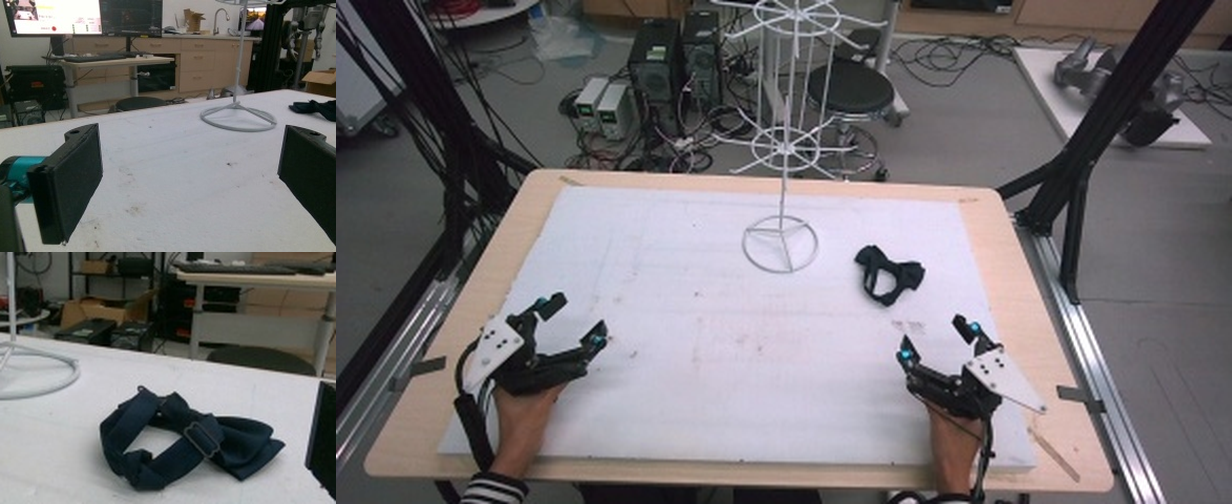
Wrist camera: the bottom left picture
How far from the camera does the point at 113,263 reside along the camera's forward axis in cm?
313.0

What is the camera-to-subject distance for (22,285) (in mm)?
3462

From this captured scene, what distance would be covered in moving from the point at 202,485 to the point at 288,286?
4.405 ft

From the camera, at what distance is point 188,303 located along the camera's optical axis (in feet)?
8.69

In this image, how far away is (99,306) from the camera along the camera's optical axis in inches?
99.38

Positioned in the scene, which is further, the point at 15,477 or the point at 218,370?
the point at 218,370

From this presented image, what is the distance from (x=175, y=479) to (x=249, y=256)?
263.7cm

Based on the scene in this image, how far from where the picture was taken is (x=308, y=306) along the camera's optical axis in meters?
2.28

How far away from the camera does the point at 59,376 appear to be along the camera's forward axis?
0.38 metres

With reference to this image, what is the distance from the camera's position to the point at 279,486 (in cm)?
23.5

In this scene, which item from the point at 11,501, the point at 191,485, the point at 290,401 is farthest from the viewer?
the point at 290,401

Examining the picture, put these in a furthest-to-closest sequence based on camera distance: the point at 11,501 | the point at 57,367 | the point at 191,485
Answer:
1. the point at 57,367
2. the point at 191,485
3. the point at 11,501

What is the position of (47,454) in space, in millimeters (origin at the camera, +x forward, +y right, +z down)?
(241, -78, 50)

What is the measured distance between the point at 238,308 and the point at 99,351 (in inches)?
77.48

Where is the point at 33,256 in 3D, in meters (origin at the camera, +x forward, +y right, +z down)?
(3.316, -1.195, -1.079)

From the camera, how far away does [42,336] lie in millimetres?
2791

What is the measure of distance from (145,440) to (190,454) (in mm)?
51

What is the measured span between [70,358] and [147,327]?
1.53 m

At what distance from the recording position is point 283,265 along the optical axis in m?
1.74

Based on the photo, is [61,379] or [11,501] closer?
[11,501]

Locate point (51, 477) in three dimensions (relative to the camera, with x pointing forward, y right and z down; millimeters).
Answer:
(218, -68, 59)

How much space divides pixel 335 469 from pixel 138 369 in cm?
32.7

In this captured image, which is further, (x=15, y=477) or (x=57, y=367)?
(x=57, y=367)
